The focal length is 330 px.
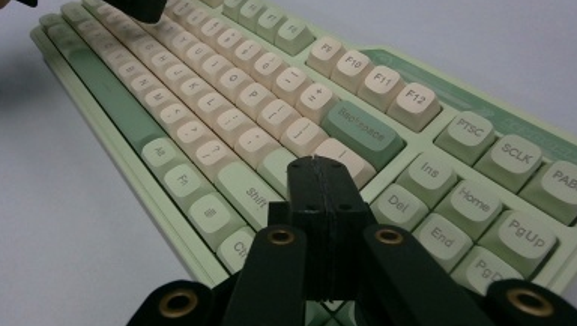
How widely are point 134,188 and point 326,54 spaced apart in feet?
0.40

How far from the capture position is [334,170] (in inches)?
3.83

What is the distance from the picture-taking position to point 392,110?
0.501 feet

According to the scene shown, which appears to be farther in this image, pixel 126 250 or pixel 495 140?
pixel 126 250

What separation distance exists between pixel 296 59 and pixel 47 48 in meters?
0.20

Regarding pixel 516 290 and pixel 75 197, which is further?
pixel 75 197

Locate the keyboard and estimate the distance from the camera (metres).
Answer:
(268,110), 0.165 metres

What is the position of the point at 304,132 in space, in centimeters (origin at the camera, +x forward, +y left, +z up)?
(15.4, -0.7, 1.4)

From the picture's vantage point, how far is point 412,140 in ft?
0.48

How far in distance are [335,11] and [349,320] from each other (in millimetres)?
231

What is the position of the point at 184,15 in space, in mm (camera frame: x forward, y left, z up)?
(223, 72, 101)

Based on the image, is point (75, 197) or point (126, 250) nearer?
point (126, 250)

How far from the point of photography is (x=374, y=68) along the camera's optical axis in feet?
0.53

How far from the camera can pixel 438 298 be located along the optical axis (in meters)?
0.05

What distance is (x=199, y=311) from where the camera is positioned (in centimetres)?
5.3

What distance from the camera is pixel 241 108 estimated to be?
17.6cm

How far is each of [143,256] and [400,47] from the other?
0.678 ft

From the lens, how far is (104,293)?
153mm
